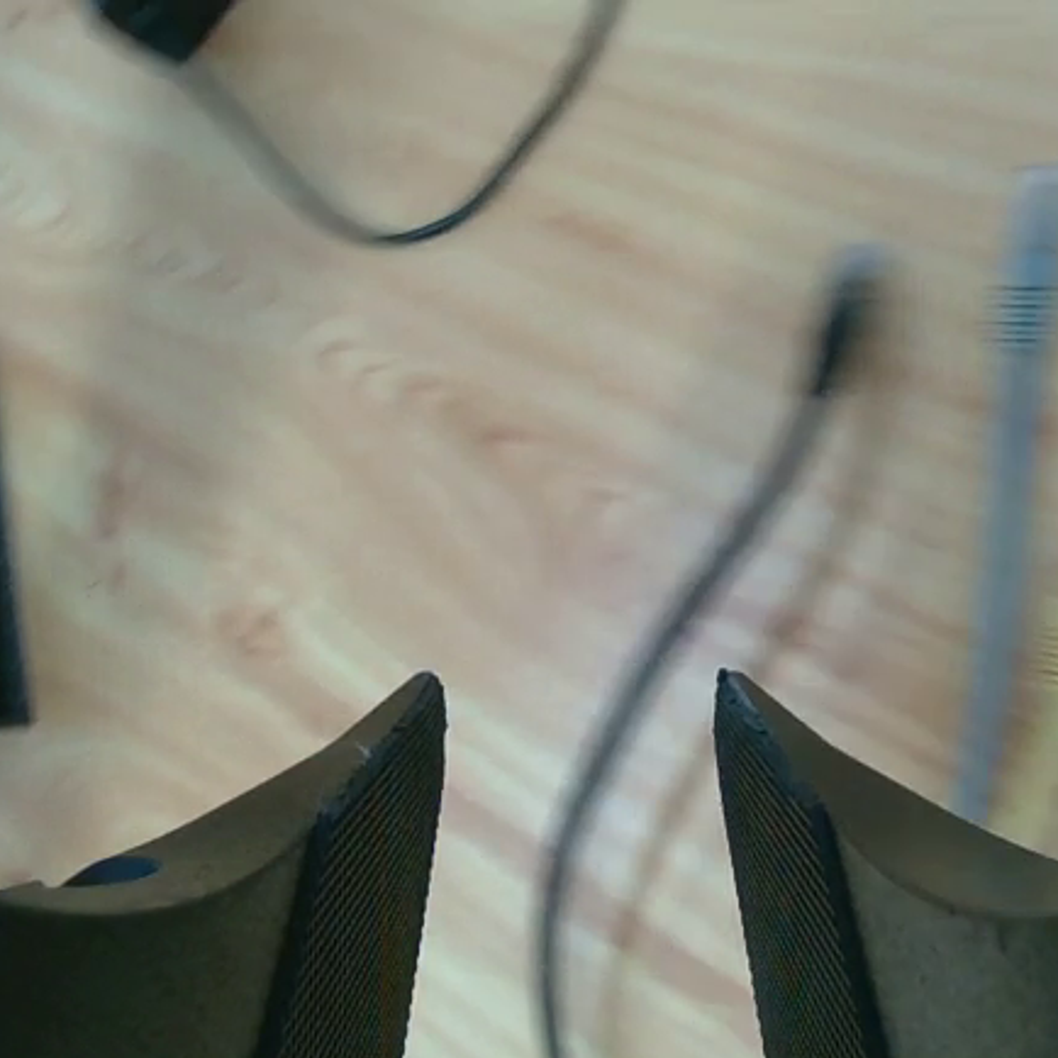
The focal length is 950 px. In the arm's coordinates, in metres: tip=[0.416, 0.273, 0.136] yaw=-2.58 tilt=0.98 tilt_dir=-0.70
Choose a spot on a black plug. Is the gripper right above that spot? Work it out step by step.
Black plug: pixel (162, 37)
Where the gripper would land: (764, 673)
Offset right in the image ~ -0.205 m
Offset up in the image ~ 0.219 m
Image right, in the arm's axes = (cos(yaw), sin(yaw)) = (cos(-2.58), sin(-2.58)) = (-0.846, -0.533)
Image up, in the arm's axes = (-sin(yaw), cos(yaw)) = (0.533, -0.846)
Move = offset right * image right + offset up * image up = -0.205 * (-0.846, -0.533) + 0.219 * (0.533, -0.846) = (0.290, -0.076) m
New position = tip + move = (0.416, 0.273) + (0.290, -0.076) = (0.706, 0.197) m
Distance to move = sqrt(0.290**2 + (-0.076)**2) = 0.300 m
Lined up (within 0.02 m)? 0.300 >= 0.02, so no
